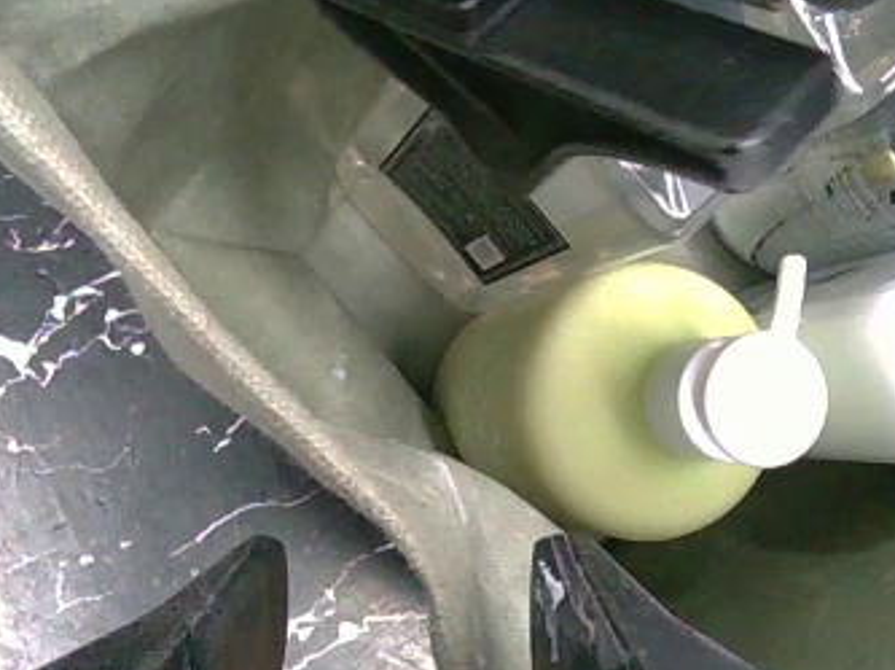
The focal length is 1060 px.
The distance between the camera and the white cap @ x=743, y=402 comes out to 23.4 cm.
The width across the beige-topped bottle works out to 7.2 cm.
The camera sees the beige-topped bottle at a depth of 26.7 cm.
